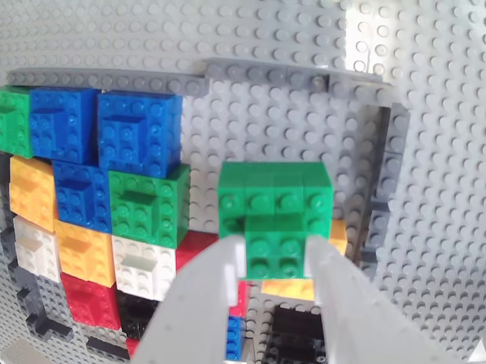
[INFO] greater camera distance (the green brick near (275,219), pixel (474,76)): Pixel (474,76)
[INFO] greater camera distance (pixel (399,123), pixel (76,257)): Pixel (76,257)
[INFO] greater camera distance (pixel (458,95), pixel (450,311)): Pixel (450,311)
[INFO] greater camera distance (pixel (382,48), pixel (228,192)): Pixel (382,48)
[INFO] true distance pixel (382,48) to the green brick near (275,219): 0.080 meters
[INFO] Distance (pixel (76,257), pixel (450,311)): 0.187 meters
